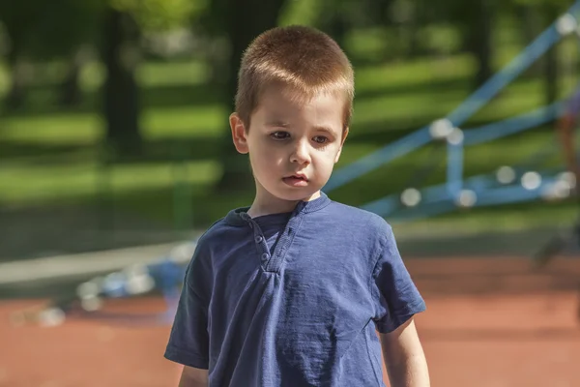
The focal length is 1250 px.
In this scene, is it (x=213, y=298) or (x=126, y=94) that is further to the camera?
(x=126, y=94)

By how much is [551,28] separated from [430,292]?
270cm

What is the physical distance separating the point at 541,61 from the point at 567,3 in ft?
50.5

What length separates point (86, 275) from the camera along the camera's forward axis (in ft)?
41.2

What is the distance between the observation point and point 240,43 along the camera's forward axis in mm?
18672

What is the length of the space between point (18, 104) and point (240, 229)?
50912 millimetres

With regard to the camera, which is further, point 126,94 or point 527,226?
point 126,94

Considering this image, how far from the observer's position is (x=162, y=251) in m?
13.8

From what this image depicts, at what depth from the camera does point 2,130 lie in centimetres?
4059

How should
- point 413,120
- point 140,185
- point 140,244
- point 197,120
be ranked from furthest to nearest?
point 197,120 → point 413,120 → point 140,185 → point 140,244

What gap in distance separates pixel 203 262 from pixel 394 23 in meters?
42.1

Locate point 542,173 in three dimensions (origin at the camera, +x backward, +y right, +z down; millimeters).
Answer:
(-14891, 3016, -236)

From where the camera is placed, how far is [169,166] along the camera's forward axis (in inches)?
901

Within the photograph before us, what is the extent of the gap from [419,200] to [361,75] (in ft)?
123

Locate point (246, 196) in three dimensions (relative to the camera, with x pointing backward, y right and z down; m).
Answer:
(-17.16, -0.59, 0.05)

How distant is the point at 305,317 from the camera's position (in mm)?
2480

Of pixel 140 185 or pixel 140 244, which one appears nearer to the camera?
pixel 140 244

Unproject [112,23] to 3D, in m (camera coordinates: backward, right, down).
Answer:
(-25.53, -3.63, -3.47)

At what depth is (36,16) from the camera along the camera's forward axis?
2902 centimetres

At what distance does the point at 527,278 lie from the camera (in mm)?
11688

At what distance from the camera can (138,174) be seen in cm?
2236

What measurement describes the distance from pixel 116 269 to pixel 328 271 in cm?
1044

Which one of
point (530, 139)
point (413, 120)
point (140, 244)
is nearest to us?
point (140, 244)
